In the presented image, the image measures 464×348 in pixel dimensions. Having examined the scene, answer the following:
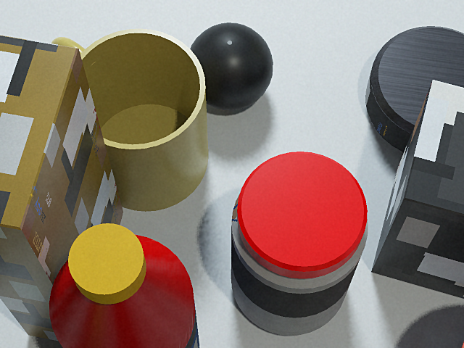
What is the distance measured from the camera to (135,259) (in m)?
0.362

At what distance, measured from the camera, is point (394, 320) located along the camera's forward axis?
550 millimetres

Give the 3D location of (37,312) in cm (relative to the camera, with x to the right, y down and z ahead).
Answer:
(-10.5, 7.5, 48.9)

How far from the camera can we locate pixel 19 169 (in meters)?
0.379

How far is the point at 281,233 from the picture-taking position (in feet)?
1.468

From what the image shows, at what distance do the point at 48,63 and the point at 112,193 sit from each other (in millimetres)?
147

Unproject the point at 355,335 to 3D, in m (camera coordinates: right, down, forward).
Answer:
(0.074, 0.097, 0.546)

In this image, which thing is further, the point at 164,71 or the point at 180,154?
the point at 164,71

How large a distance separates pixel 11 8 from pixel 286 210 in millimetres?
298

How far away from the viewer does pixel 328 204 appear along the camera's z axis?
1.490ft

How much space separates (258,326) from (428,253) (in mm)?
112

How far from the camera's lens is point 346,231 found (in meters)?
0.448

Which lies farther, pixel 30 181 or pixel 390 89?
pixel 390 89

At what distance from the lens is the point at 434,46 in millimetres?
591

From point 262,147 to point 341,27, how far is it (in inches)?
4.32

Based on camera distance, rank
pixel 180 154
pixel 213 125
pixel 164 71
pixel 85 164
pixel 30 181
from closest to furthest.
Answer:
pixel 30 181 < pixel 85 164 < pixel 180 154 < pixel 164 71 < pixel 213 125

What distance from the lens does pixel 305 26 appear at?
2.095 ft

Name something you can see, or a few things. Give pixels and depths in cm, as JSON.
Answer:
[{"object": "mug", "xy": [147, 109], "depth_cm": 60.6}, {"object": "box", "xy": [46, 173], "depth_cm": 39.0}]
